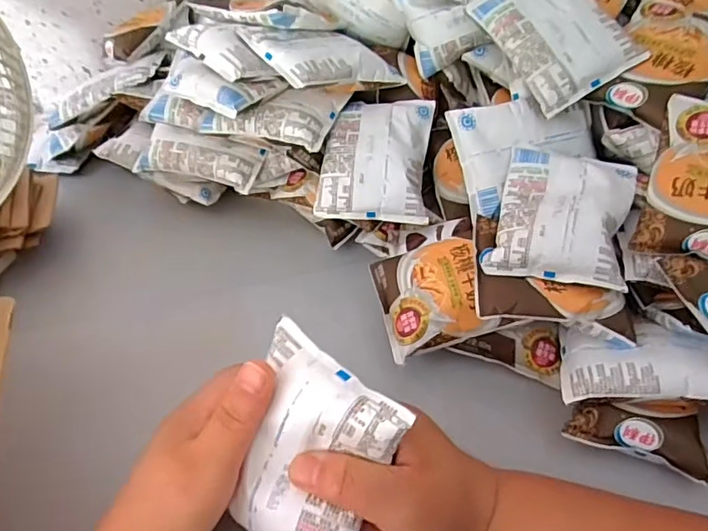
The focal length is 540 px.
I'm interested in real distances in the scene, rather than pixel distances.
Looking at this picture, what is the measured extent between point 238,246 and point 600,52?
361 mm

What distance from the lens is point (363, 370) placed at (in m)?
0.453

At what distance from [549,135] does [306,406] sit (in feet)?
1.014

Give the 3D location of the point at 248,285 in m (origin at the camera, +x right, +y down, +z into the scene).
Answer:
(-0.095, 0.018, 0.500)

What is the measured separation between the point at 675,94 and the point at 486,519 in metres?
0.341

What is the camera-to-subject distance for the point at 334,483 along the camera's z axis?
0.272 meters

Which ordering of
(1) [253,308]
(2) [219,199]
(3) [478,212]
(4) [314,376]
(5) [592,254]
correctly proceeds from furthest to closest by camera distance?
(2) [219,199] → (1) [253,308] → (3) [478,212] → (5) [592,254] → (4) [314,376]

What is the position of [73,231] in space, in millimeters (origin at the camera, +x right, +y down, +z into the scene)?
(-287, -36, 577)

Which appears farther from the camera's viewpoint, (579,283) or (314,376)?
(579,283)

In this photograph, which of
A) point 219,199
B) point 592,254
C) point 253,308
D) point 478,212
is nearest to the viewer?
point 592,254

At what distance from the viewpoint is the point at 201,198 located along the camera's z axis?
0.570m

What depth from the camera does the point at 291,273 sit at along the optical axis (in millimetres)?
510

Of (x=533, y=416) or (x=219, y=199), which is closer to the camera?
(x=533, y=416)

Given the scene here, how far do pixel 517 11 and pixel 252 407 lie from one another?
380 mm

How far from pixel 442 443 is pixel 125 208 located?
1.463ft

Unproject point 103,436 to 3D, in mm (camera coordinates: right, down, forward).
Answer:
(-189, 129, 426)

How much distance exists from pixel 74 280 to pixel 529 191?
40.1 centimetres

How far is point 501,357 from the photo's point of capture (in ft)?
1.377

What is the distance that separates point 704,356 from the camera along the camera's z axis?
0.351 meters

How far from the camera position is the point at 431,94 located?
0.533 metres

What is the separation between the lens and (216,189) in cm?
58.0

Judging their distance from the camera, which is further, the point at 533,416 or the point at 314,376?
the point at 533,416

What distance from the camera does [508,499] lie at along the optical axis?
29.9 cm
